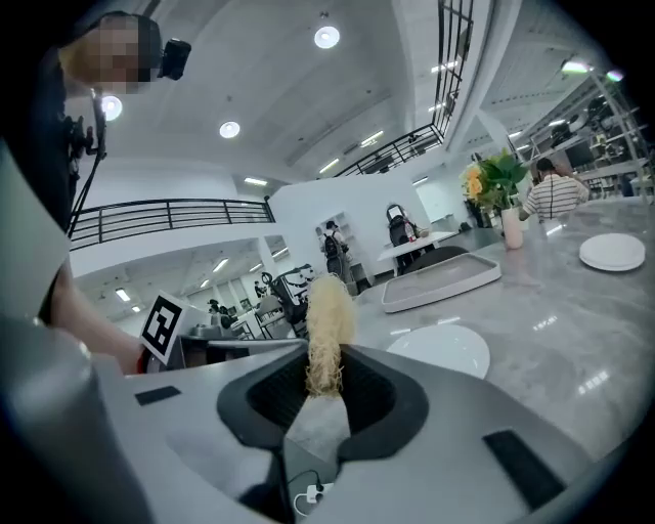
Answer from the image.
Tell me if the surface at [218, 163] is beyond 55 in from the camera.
Yes.

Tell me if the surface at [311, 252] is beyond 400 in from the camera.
No.

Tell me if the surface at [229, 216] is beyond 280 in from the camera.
No.

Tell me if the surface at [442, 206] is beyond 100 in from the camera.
Yes.

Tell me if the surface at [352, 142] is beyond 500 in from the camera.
No.

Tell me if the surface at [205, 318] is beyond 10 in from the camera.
No.

